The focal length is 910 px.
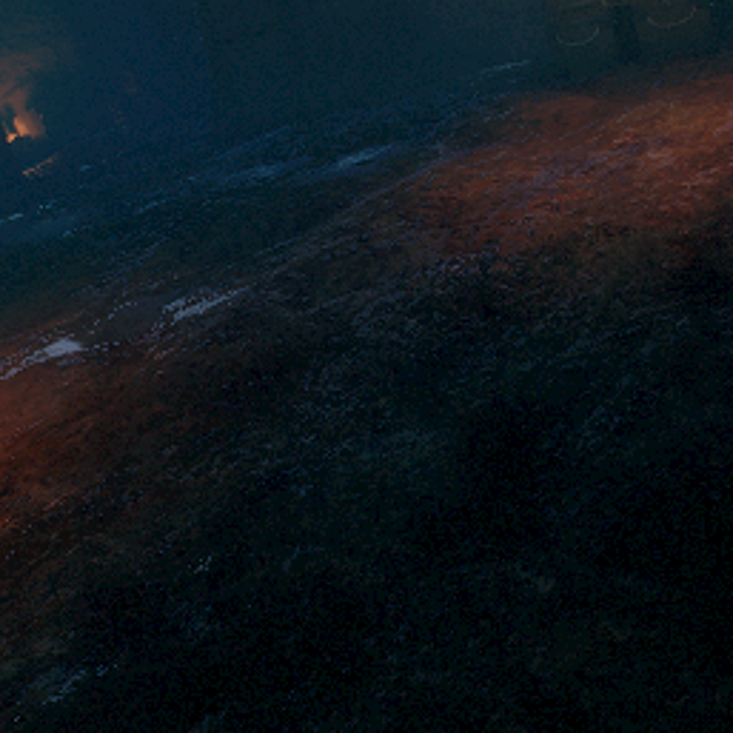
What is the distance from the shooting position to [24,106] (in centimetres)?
2351

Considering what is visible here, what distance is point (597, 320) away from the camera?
5.22m

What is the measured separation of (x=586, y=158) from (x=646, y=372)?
4.23 m

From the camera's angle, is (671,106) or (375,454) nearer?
(375,454)

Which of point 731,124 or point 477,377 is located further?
point 731,124

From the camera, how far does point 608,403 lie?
4.34 metres

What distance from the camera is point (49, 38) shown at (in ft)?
74.8

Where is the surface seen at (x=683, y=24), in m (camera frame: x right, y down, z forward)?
(4.02, -4.32, 10.64)

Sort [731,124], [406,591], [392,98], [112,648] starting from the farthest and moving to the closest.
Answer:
[392,98], [731,124], [112,648], [406,591]

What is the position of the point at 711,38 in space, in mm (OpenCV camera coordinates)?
(4331, -4092, 10517)

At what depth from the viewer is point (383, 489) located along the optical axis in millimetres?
4373

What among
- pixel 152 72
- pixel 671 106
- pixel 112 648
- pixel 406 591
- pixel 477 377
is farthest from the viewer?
pixel 152 72

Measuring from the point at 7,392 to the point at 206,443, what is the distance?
7.47 feet

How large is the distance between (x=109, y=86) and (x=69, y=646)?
71.2 feet

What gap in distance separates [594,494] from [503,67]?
37.9ft

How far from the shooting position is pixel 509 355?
17.1ft

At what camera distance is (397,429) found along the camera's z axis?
15.8 feet

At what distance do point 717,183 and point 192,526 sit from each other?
4.43 meters

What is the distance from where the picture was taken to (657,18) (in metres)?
10.8

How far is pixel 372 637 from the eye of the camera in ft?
11.7

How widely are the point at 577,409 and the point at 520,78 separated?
9727mm

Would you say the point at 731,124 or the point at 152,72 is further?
the point at 152,72

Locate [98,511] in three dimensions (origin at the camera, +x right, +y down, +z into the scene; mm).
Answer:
(-1376, 725, 5208)
